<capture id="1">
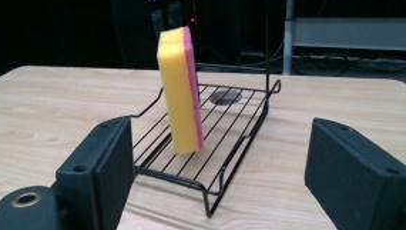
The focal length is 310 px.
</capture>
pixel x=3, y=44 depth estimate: 1.22 m
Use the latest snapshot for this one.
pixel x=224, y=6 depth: 1.69 m
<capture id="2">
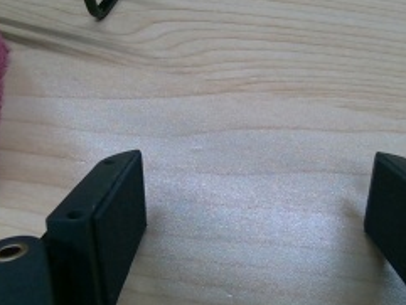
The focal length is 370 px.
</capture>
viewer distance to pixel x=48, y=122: 0.13 m
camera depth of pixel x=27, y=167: 0.12 m
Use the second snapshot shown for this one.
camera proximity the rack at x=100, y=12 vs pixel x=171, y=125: Pixel x=171, y=125
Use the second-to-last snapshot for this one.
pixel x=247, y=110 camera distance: 0.44 m
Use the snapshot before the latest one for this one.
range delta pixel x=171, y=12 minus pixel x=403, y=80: 0.26 m
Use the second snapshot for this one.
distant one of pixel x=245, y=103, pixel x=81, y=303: Pixel x=245, y=103
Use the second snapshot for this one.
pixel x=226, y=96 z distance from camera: 0.13 m
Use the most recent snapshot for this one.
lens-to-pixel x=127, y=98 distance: 0.13 m
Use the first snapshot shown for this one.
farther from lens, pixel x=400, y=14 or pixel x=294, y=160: Pixel x=400, y=14
